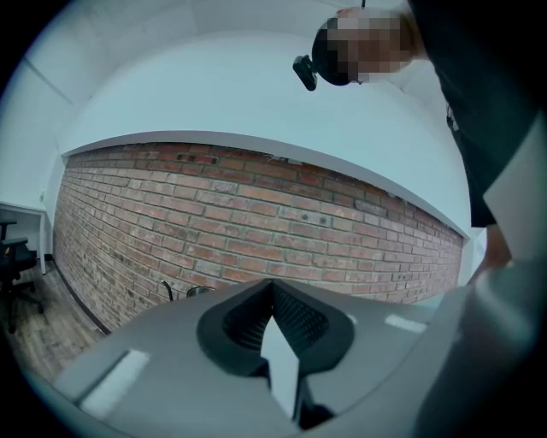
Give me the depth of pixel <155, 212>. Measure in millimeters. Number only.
476
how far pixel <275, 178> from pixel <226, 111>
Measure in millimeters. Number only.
342
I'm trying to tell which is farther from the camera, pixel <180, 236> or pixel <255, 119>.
pixel <180, 236>
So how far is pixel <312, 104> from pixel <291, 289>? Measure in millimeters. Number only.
672
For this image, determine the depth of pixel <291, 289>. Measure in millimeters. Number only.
86
